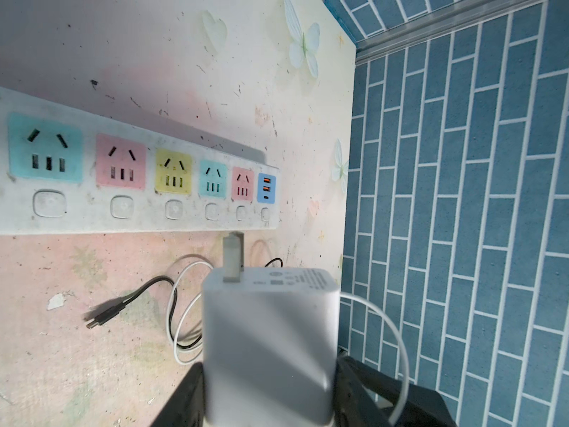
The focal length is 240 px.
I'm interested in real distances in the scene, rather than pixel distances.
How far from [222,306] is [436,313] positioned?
2.065ft

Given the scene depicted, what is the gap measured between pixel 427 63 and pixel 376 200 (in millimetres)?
288

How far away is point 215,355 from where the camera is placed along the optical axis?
7.6 cm

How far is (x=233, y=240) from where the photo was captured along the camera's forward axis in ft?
0.26

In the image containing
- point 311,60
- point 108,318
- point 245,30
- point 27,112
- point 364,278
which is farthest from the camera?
point 364,278

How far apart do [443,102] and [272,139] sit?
16.17 inches

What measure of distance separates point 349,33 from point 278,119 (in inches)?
13.71

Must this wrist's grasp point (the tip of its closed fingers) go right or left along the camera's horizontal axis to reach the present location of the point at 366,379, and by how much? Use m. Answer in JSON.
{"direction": "right", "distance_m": 0.102}

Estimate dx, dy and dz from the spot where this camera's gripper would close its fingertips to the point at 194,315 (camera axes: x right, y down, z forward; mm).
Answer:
(-98, 54, 171)

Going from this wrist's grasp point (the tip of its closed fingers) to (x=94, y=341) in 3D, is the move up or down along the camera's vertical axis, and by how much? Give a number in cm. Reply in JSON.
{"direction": "down", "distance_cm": 4.5}

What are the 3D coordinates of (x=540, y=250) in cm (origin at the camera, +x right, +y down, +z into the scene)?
(46.2, 6.4, 46.5)

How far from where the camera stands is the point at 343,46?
20.57 inches

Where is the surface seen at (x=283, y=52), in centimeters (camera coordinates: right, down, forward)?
(-0.3, -21.9, 36.6)

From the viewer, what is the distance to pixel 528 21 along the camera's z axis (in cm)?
47.1

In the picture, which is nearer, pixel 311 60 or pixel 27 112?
pixel 27 112

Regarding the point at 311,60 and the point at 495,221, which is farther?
the point at 495,221

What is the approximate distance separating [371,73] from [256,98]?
1.380 feet

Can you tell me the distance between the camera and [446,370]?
0.54 m

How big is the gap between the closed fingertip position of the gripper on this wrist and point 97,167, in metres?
0.17

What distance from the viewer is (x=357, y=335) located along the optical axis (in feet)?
2.17

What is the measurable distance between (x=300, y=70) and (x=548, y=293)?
0.57 meters

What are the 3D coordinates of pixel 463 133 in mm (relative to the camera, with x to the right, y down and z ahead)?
(362, -149, 526)

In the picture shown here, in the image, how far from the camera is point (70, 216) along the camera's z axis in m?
0.15

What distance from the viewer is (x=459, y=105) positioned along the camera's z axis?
527 mm

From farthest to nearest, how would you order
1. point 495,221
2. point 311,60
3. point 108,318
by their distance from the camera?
point 495,221
point 311,60
point 108,318

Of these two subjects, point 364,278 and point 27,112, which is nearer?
point 27,112

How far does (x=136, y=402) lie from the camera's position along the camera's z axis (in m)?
0.21
